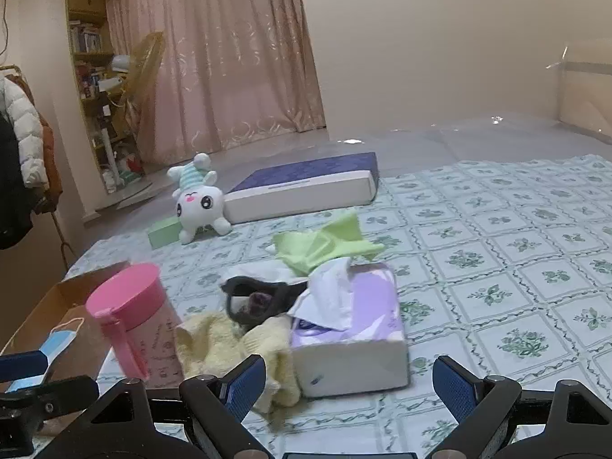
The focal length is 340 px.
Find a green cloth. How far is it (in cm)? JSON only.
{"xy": [303, 250], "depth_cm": 37.5}
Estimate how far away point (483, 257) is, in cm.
45.2
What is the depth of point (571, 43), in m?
1.12
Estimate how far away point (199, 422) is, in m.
0.07
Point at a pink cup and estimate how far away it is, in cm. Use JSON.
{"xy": [133, 311], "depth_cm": 26.3}
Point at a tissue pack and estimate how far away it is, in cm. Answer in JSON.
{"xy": [363, 358], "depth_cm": 27.1}
